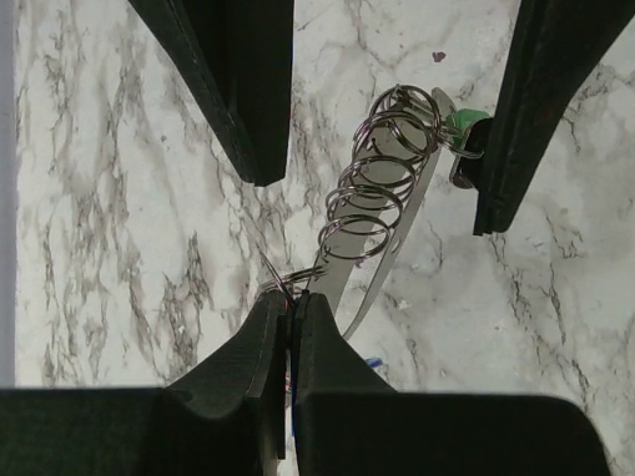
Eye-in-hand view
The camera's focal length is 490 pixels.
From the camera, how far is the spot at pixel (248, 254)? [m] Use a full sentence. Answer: The spot at pixel (248, 254) is at a depth of 0.414 m.
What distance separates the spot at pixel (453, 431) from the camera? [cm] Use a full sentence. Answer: Measured from the camera, the spot at pixel (453, 431) is 3.2 cm away.
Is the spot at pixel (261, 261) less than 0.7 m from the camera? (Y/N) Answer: Y
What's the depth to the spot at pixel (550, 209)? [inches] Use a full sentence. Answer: The range from the camera to the spot at pixel (550, 209) is 11.5 in.
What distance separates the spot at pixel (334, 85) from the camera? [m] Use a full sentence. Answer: Relative to the camera, the spot at pixel (334, 85) sits at a depth of 0.375 m.
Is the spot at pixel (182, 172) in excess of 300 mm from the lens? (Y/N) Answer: Y
